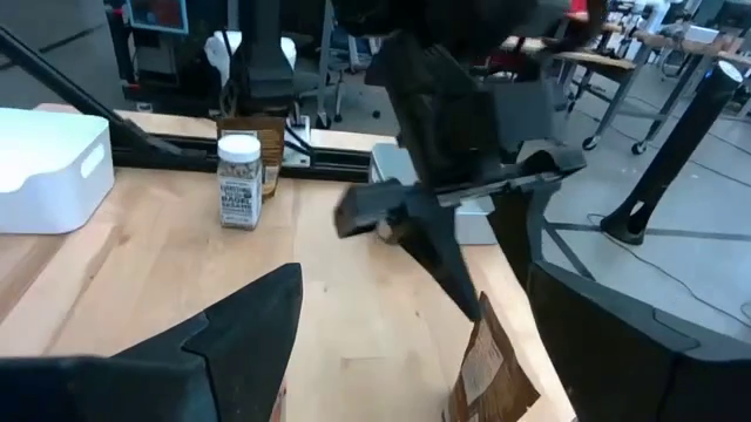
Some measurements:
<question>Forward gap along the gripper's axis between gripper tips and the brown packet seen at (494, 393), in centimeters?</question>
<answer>The gripper's remaining advance to be level with the brown packet seen at (494, 393) is 9.6 cm.</answer>
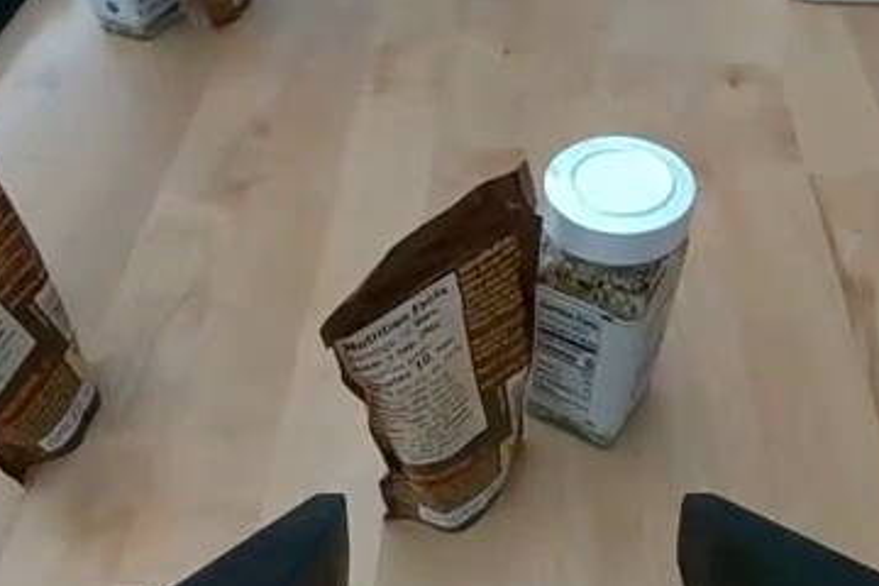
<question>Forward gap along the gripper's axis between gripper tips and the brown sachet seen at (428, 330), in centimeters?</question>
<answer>The gripper's remaining advance to be level with the brown sachet seen at (428, 330) is 11.8 cm.</answer>
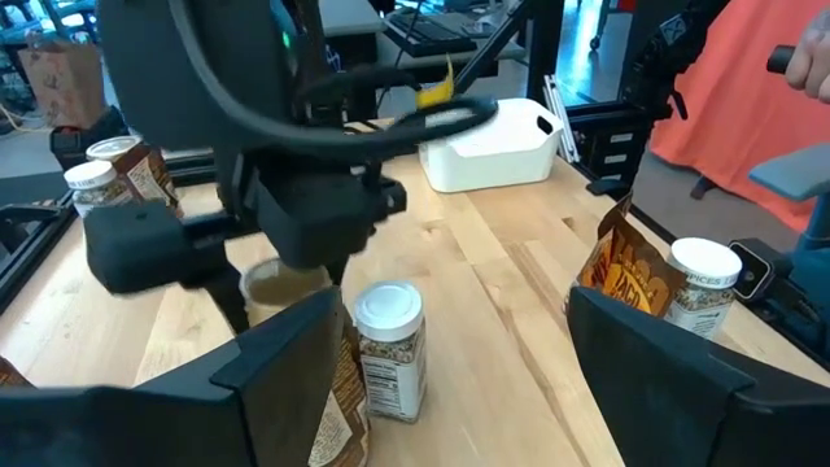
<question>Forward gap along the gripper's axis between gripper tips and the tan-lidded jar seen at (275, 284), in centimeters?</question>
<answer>The gripper's remaining advance to be level with the tan-lidded jar seen at (275, 284) is 14.8 cm.</answer>
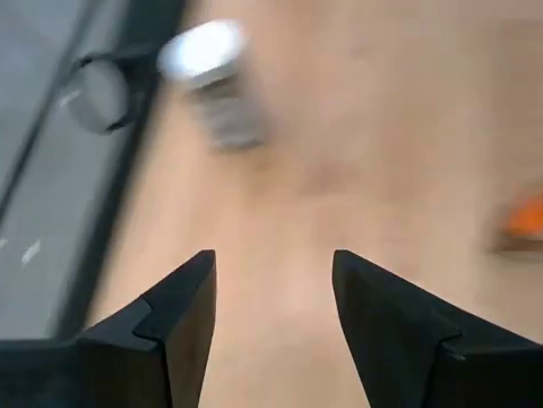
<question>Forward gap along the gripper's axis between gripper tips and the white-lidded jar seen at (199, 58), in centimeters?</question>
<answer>The gripper's remaining advance to be level with the white-lidded jar seen at (199, 58) is 17.6 cm.</answer>
